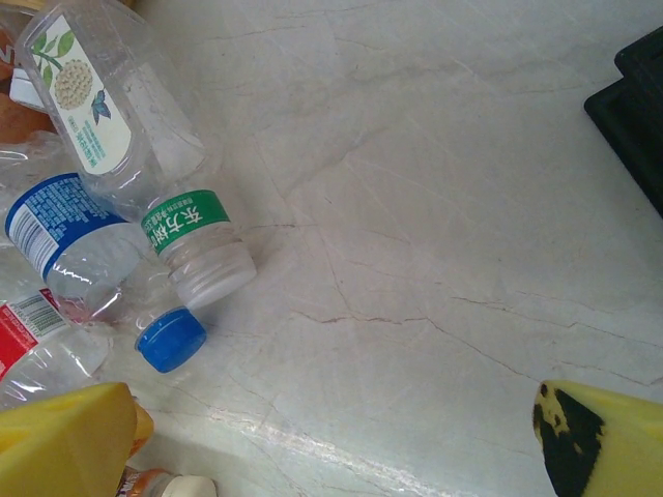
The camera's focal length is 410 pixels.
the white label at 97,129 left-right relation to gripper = left
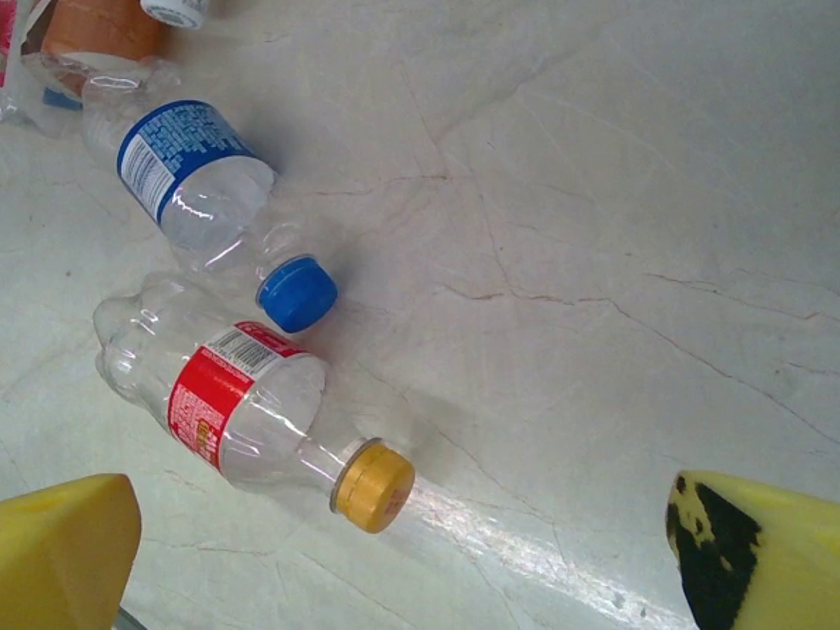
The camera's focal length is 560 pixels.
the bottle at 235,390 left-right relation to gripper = left
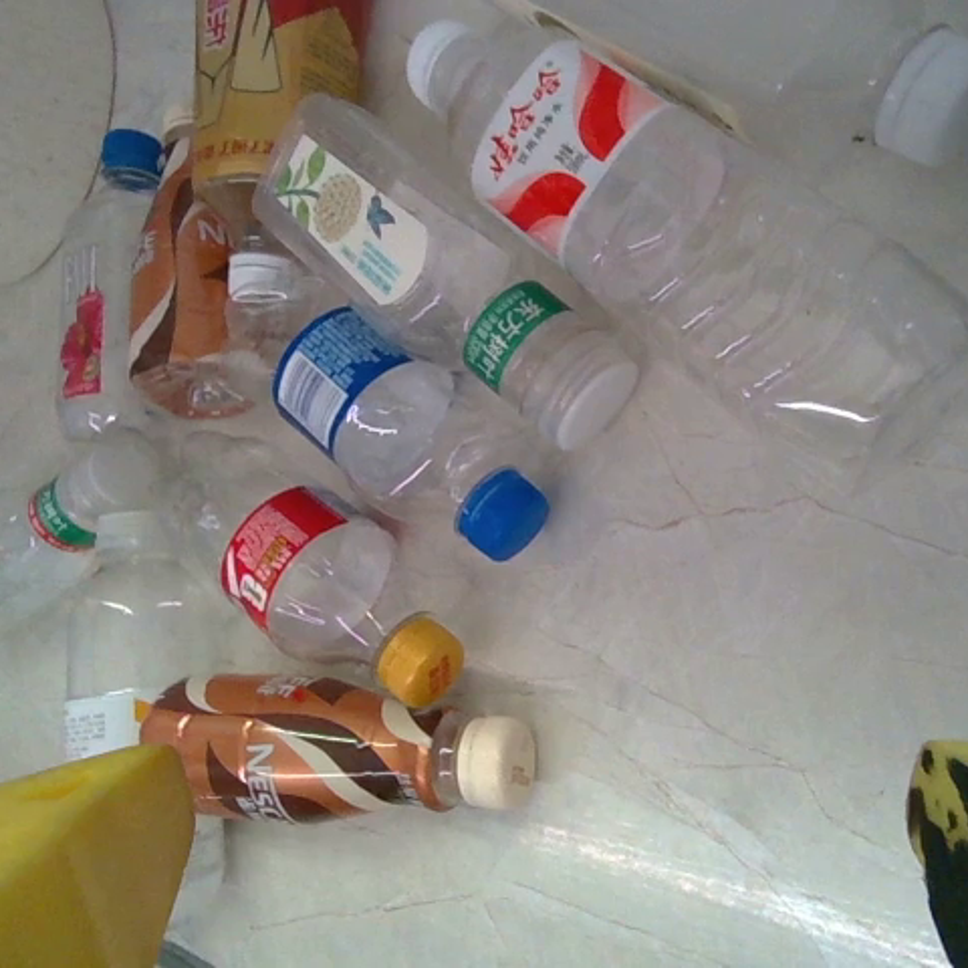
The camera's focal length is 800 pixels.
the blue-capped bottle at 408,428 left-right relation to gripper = left
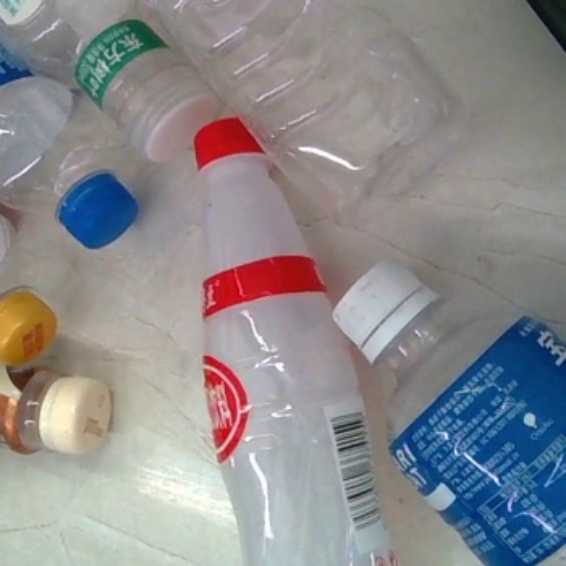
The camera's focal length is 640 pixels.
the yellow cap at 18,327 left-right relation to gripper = left
